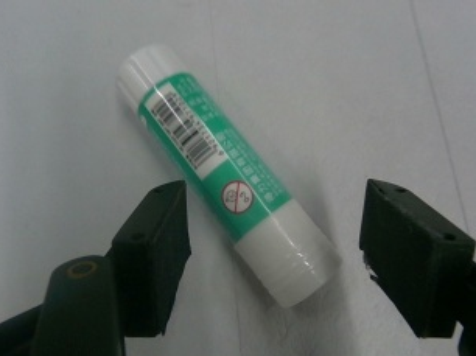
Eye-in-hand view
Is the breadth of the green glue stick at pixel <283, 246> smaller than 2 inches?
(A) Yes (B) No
A
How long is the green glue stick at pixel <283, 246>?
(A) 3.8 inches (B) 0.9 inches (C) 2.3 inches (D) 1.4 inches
A
